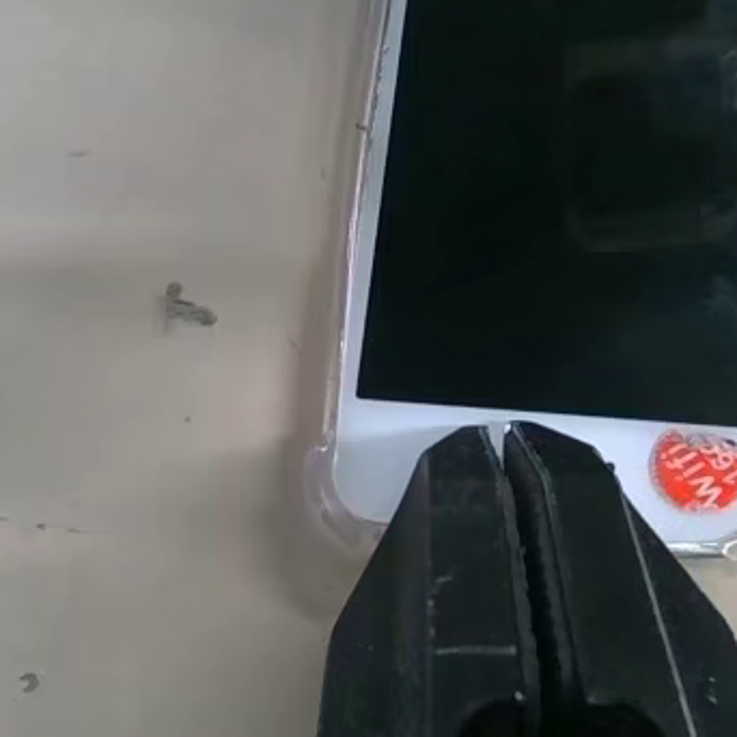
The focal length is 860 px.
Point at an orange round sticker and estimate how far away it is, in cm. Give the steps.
Position in the image: (701, 473)
Opposite edges: (694, 512), (704, 435)
Span in the image = sqrt((704 - 694)^2 + (512 - 435)^2) = 78 px
True span: about 1.0 cm
Depth = focal length * true span / span in the image = 860 * 1.0 / 78 = 11.0 cm
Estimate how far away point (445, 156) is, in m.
0.121
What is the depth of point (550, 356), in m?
0.113
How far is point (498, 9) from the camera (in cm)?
12.7
